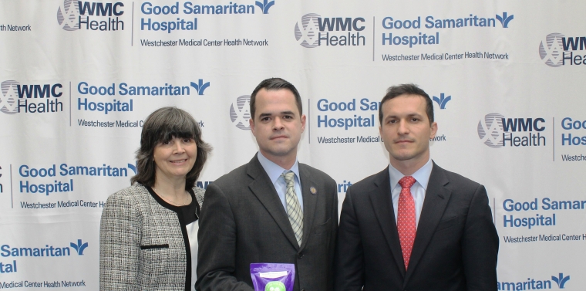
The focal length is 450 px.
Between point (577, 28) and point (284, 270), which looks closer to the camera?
point (284, 270)

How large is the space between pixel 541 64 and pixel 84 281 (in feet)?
15.0

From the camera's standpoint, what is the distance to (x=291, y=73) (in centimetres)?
400

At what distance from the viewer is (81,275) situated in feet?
13.1

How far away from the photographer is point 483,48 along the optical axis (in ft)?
13.1

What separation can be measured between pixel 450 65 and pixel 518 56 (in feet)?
2.08

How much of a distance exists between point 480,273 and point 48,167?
3.60 m

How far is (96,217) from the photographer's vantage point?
3965 mm

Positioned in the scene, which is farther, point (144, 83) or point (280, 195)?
point (144, 83)

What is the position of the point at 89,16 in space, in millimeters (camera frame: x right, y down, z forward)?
(-1815, -1146, 3961)

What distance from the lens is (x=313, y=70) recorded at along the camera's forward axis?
13.1ft

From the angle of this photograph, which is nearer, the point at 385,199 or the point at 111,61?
the point at 385,199

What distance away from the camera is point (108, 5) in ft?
13.0

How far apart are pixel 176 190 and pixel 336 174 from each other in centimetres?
173

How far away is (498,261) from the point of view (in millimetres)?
4016

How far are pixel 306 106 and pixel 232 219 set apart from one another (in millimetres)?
1984

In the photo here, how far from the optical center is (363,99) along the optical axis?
4.00 meters

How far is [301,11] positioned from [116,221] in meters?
2.48

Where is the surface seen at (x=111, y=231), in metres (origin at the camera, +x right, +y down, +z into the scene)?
(-0.99, 0.47, 2.43)

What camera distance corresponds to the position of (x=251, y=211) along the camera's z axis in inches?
87.4

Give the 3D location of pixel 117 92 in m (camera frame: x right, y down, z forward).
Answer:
(-1.56, -0.47, 3.96)
